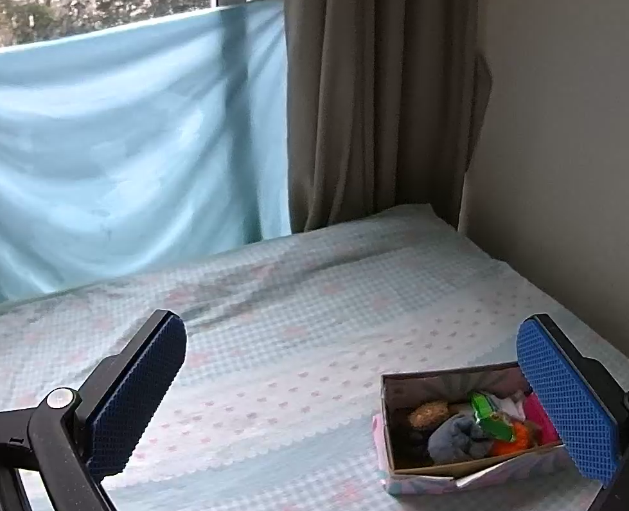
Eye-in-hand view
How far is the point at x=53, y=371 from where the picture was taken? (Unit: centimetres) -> 65.9cm.
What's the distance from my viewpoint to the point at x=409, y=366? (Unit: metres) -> 0.697m.
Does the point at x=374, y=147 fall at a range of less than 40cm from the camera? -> Nope.
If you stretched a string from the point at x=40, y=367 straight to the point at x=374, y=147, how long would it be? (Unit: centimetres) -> 98.0cm.
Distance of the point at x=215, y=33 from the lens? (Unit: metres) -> 0.849m.
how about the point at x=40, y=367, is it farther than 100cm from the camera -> Nope.
